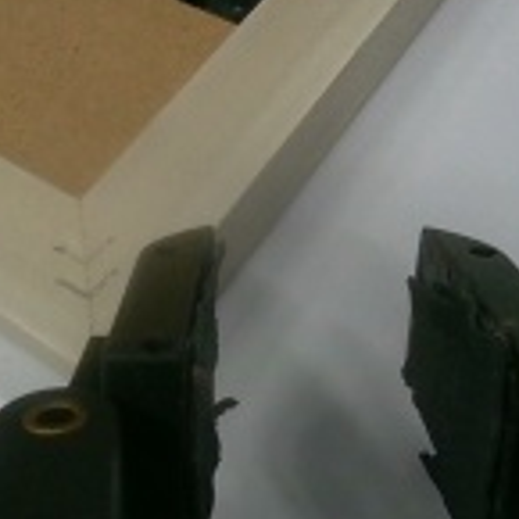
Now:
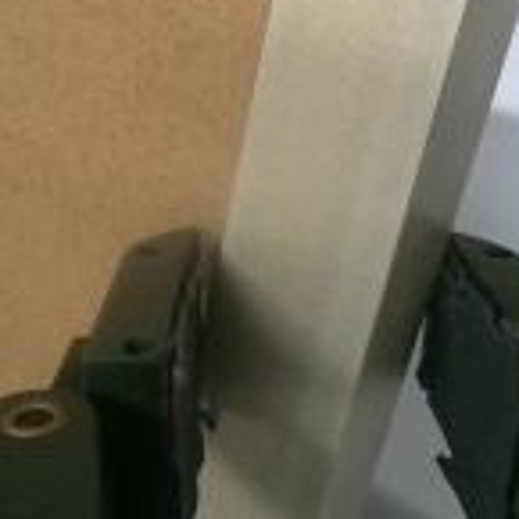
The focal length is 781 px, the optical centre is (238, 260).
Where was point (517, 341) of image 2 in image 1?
on the gripper
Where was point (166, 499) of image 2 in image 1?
on the gripper
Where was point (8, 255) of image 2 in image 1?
out of view
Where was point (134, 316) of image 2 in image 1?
on the gripper
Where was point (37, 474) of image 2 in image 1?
on the gripper
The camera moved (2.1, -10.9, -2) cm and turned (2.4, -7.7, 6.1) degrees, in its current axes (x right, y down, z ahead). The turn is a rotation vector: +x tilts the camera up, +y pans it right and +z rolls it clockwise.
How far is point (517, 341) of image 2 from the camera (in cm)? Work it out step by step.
Same point in image 1: it moves with the camera, so can't triangulate
Estimated depth ≈ 7.7 cm
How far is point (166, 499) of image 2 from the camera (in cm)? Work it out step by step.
Same point in image 1: it moves with the camera, so can't triangulate
Estimated depth ≈ 7.5 cm
